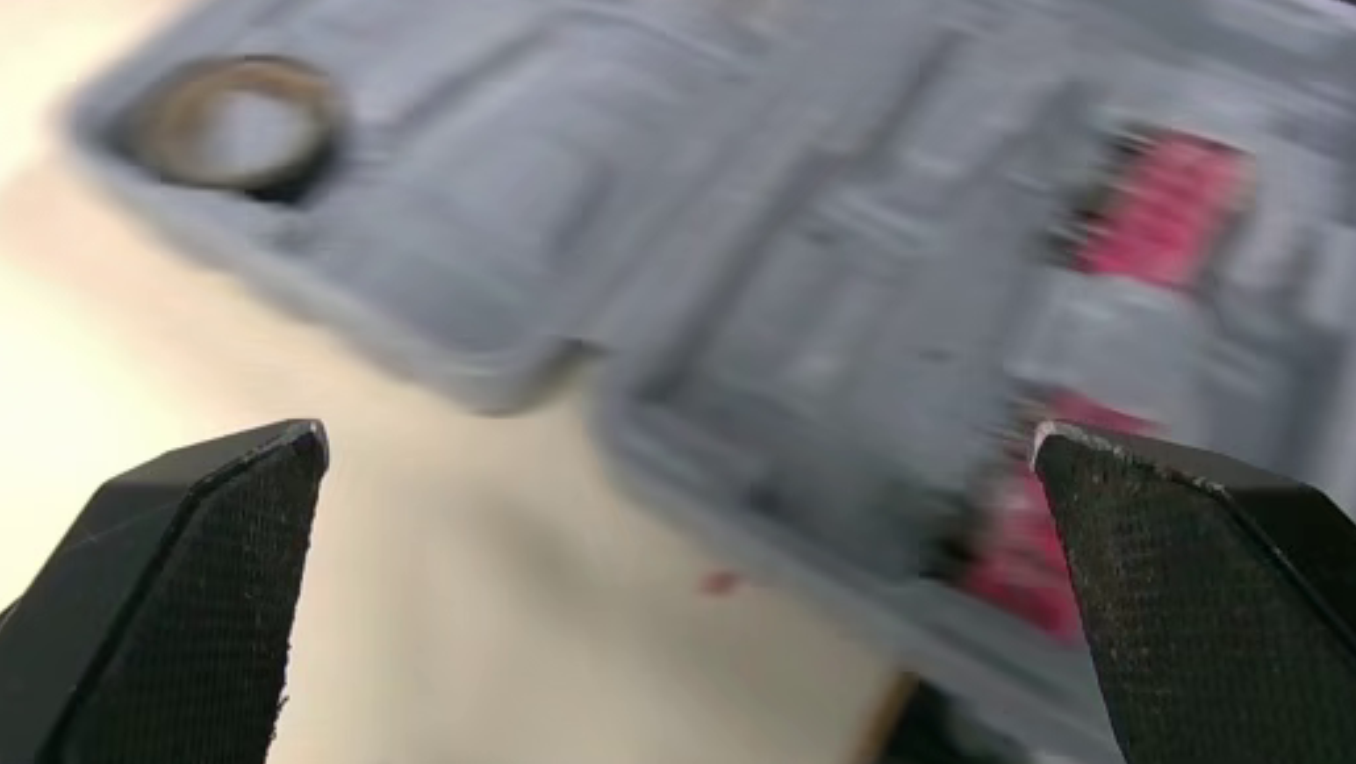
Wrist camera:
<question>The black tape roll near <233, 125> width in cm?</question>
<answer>4.6</answer>
